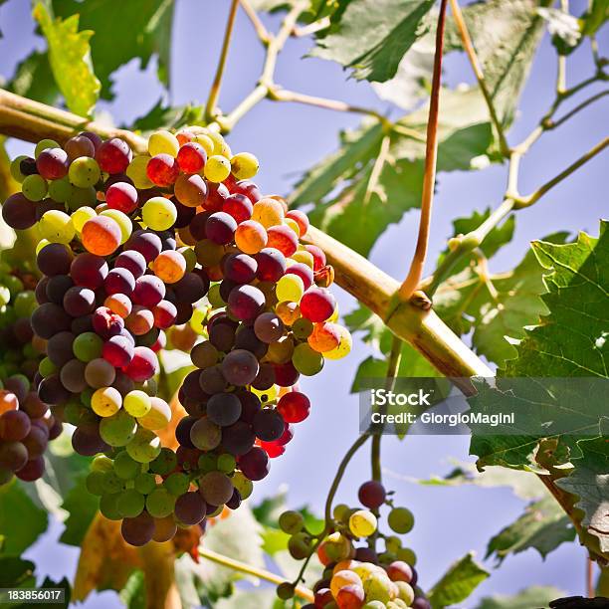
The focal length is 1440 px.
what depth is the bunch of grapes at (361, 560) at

about 65 cm

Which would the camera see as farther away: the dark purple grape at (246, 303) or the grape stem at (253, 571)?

the grape stem

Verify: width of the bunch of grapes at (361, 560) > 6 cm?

yes

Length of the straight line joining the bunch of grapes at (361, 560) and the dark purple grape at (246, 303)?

about 16 cm

